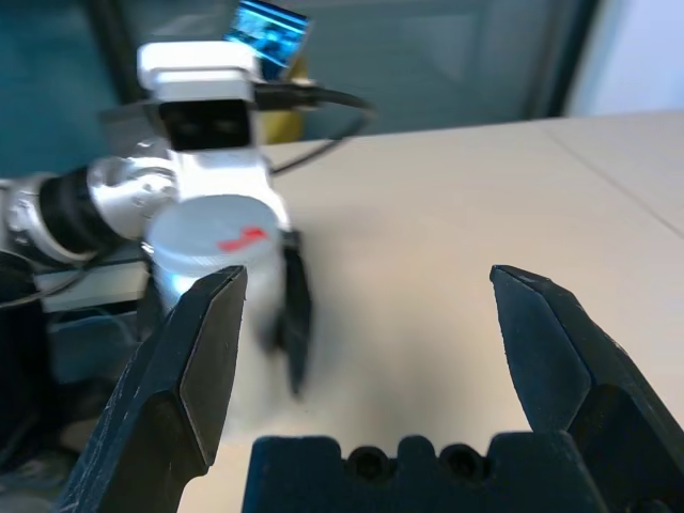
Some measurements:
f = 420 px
### Quick one: depth of the bottle at 213,251? A rough figure will do.
Approximately 0.16 metres

### How far is the bottle at 213,251 away from the spot at 53,154? A rough figure will do.
Approximately 1.15 metres

### does the spot at 548,182 sit closer to the lens than the spot at 579,491 does
Yes or no?
No

### what depth is the spot at 504,166 at
A rough figure will do.
Approximately 0.62 metres

### What's the z-distance of the spot at 47,211 from the camera? A rough figure will do.
Approximately 0.27 metres

### is the spot at 524,129 further away than 0.3 metres from cam
Yes or no?
Yes

### Is the spot at 53,154 at a shallower depth than the spot at 512,403? Yes or no?
No

